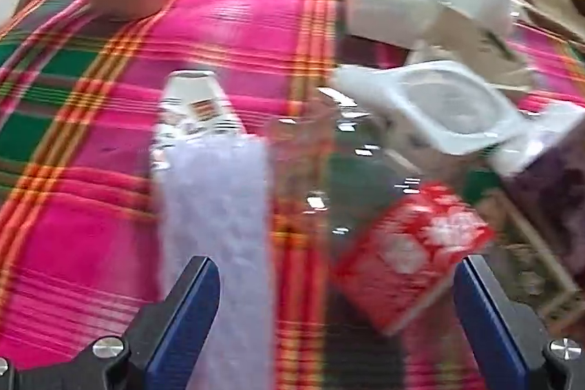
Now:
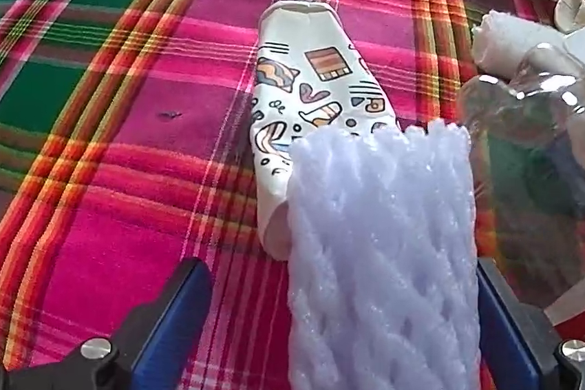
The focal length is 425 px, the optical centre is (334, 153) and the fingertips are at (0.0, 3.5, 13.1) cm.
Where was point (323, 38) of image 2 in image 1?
[204, 93]
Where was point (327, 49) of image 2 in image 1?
[206, 101]
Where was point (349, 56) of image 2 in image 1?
[218, 104]
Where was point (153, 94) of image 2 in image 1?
[98, 136]
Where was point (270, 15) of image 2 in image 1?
[169, 80]
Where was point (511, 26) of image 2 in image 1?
[351, 75]
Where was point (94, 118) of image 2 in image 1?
[59, 152]
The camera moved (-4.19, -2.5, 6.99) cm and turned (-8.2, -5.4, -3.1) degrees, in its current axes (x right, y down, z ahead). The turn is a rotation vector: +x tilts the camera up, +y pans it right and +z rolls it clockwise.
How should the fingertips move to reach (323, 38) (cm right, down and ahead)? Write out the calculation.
Match in image 1: (204, 93)
Lens distortion: too large to triangulate
Depth by eye ≈ 13.9 cm
Right of the camera = (x - centre x) × depth / focal length = (323 - 334) × 13.9 / 425 = -0.4 cm
Down from the camera = (y - centre y) × depth / focal length = (38 - 153) × 13.9 / 425 = -3.8 cm
From the fingertips = (right, down, depth) - fingertips = (-0.4, -3.8, 13.9) - (0.0, 3.5, 13.1) = (-0.4, -7.3, 0.8) cm
Between the fingers? no
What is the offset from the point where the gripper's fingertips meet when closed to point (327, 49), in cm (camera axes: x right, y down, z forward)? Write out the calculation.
Match in image 1: (206, 101)
Lens distortion: too large to triangulate
Depth by eye ≈ 13.8 cm
Right of the camera = (x - centre x) × depth / focal length = (327 - 334) × 13.8 / 425 = -0.2 cm
Down from the camera = (y - centre y) × depth / focal length = (49 - 153) × 13.8 / 425 = -3.4 cm
From the fingertips = (right, down, depth) - fingertips = (-0.2, -3.4, 13.8) - (0.0, 3.5, 13.1) = (-0.2, -6.9, 0.7) cm
Between the fingers? no
